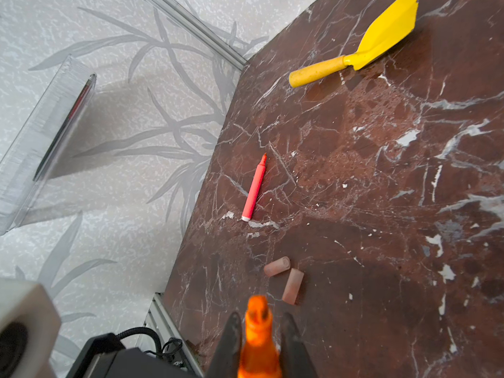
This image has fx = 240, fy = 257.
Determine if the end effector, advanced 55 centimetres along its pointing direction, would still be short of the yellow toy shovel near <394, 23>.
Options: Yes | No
No
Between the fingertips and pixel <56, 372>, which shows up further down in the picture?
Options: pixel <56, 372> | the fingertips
pixel <56, 372>
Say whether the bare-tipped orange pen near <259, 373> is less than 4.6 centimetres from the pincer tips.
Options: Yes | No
Yes
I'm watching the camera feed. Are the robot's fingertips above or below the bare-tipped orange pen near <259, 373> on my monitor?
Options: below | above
above
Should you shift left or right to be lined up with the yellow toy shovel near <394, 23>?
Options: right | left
right
